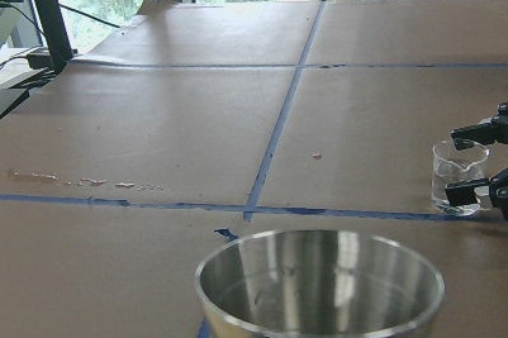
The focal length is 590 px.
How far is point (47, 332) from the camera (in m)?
0.461
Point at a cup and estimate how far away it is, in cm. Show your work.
Location: (463, 167)
Edges: (433, 177), (482, 178)
Apparent span = √((482 - 433)² + (178 - 177)²) = 49 px
Physical span ≈ 4.5 cm
Distance from the camera = focal length × physical span / apparent span = 590 × 4.5 / 49 = 54.2 cm
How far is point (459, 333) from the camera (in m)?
0.430
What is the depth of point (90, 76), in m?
0.955
